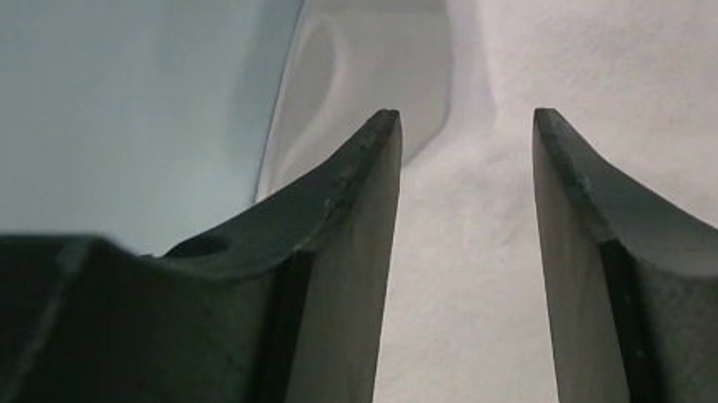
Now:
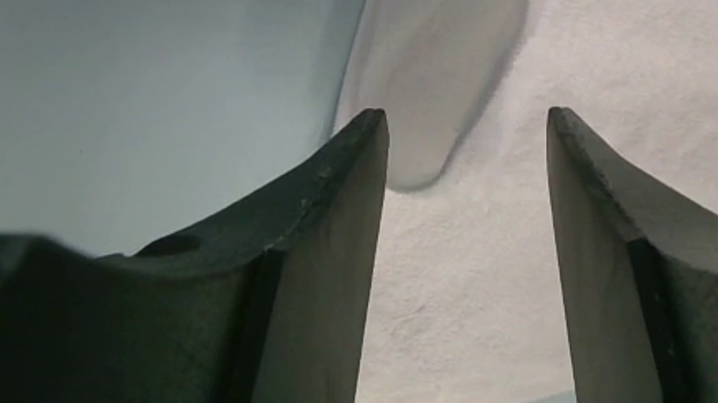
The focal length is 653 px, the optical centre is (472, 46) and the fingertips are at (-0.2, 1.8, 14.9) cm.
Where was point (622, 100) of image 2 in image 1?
[502, 173]
